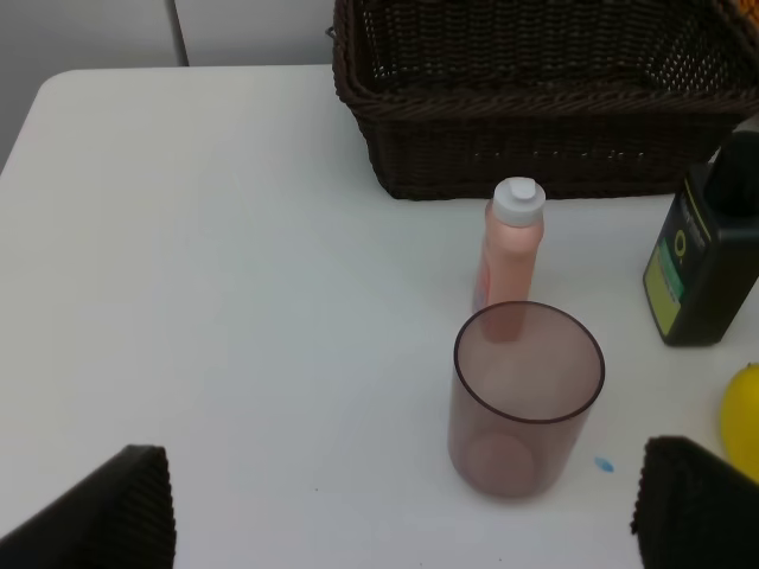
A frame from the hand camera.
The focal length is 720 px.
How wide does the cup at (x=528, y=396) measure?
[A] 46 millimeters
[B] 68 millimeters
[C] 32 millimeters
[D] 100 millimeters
B

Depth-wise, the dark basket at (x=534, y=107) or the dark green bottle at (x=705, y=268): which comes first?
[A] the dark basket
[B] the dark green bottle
B

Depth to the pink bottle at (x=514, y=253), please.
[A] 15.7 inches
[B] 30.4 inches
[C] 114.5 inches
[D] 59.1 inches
A

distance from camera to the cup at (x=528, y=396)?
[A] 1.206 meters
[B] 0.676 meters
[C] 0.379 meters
C

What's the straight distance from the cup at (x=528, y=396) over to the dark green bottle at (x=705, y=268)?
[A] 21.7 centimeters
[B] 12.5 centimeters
B

